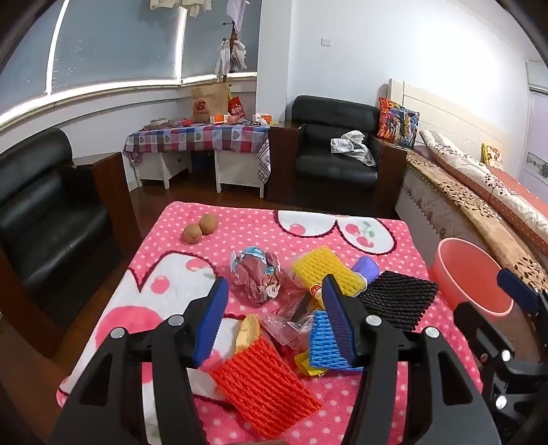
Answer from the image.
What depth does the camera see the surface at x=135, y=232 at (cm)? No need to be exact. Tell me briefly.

In camera coordinates, the surface at x=135, y=232 has a depth of 96 centimeters.

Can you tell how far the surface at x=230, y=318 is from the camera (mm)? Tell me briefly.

In this image, the depth of the surface at x=230, y=318 is roughly 235 millimeters.

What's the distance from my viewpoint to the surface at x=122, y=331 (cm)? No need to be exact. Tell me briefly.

The depth of the surface at x=122, y=331 is 6 centimeters.

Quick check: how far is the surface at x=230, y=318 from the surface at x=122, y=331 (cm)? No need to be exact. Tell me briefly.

Going straight from the surface at x=230, y=318 to the surface at x=122, y=331 covers 19 centimeters.

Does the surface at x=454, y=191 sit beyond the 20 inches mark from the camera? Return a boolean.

true

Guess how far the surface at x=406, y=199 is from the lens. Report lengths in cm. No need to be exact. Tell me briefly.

In this image, the depth of the surface at x=406, y=199 is roughly 116 centimeters.

